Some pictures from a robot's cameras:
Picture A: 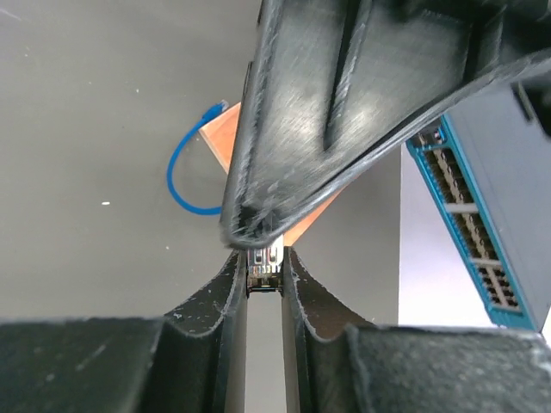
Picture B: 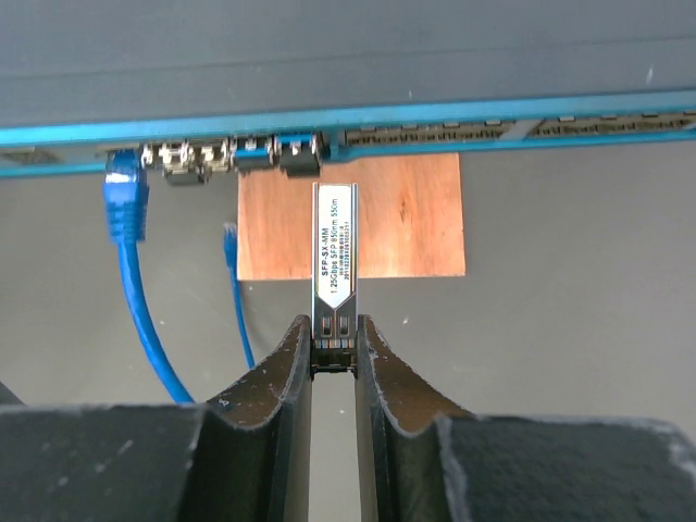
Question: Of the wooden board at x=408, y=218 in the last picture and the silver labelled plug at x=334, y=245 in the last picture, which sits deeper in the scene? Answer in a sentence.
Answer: Looking at the wooden board at x=408, y=218 in the last picture and the silver labelled plug at x=334, y=245 in the last picture, the one further back is the wooden board.

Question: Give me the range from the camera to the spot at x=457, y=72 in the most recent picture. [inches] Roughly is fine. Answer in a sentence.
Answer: The range from the camera to the spot at x=457, y=72 in the most recent picture is 5 inches.

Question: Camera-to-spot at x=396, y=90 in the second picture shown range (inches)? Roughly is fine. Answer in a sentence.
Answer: The spot at x=396, y=90 in the second picture shown lies at roughly 5 inches from the camera.

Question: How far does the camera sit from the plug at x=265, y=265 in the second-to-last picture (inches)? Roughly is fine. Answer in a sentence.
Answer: The depth of the plug at x=265, y=265 in the second-to-last picture is 5 inches.

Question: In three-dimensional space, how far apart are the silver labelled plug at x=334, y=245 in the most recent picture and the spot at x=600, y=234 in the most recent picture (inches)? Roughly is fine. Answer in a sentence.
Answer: The silver labelled plug at x=334, y=245 in the most recent picture and the spot at x=600, y=234 in the most recent picture sit about 16 inches from each other.

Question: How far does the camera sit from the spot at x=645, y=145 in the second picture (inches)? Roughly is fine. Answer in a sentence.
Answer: The distance from the camera to the spot at x=645, y=145 in the second picture is 17 inches.

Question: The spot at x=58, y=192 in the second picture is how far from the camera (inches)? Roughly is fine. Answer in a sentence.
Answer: Along the camera's viewing axis, the spot at x=58, y=192 in the second picture is 17 inches out.

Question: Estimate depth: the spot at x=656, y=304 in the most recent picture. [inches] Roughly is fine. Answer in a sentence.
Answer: The estimated depth of the spot at x=656, y=304 in the most recent picture from the camera is 17 inches.

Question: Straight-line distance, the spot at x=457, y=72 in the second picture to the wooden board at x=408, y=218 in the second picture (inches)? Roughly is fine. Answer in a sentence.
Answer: The direct distance between the spot at x=457, y=72 in the second picture and the wooden board at x=408, y=218 in the second picture works out to 12 inches.

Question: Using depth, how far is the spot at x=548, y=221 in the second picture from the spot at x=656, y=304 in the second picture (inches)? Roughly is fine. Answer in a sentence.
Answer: Measured in 3D, the distance from the spot at x=548, y=221 in the second picture to the spot at x=656, y=304 in the second picture is 5 inches.

